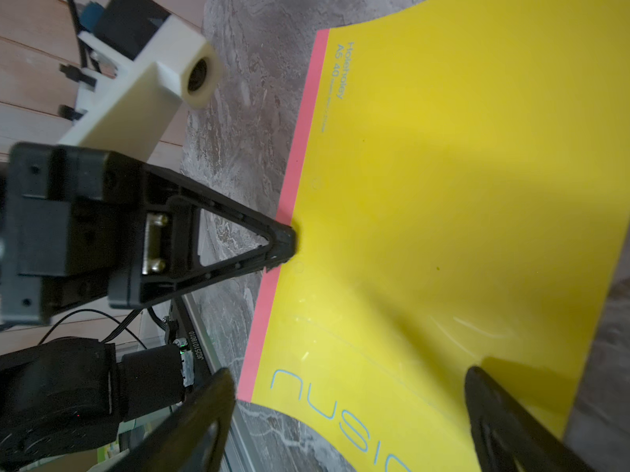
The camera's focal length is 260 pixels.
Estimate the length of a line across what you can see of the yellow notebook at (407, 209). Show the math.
Actual size ≈ 17.0 cm
Endpoints: (284, 182), (617, 256)
Size in the image = √((617 − 284)² + (256 − 182)²) = 341 px
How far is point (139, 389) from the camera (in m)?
0.25
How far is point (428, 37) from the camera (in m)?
0.11
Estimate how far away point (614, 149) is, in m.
0.07
